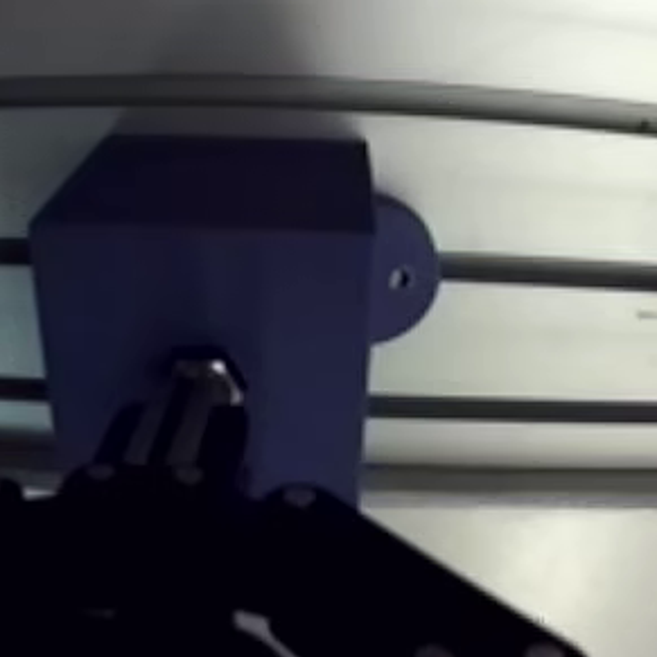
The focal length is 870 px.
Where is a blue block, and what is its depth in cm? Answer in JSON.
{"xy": [202, 235], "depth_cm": 17.6}
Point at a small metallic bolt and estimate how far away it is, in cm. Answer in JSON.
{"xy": [545, 653], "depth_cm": 9.7}
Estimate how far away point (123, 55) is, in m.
0.224
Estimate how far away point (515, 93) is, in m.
0.236
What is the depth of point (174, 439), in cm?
15.5
